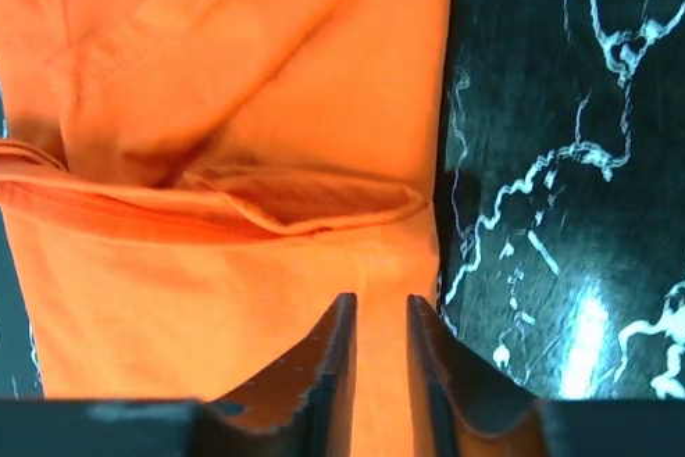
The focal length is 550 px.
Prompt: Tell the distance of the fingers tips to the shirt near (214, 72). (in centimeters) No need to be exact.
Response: 11 centimeters.

